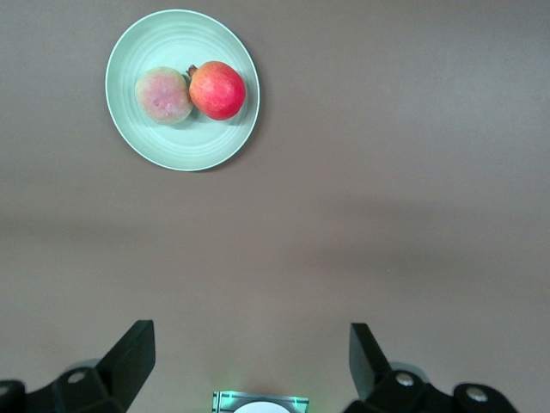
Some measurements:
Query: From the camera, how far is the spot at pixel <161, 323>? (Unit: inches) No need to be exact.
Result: ~25 inches
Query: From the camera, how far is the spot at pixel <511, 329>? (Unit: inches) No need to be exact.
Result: ~25 inches
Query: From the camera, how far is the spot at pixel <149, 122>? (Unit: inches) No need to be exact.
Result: ~20 inches
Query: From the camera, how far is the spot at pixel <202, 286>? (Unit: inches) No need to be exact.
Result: ~24 inches
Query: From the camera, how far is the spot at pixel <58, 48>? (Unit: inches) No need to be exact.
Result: ~19 inches
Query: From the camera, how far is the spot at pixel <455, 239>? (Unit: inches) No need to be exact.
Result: ~23 inches
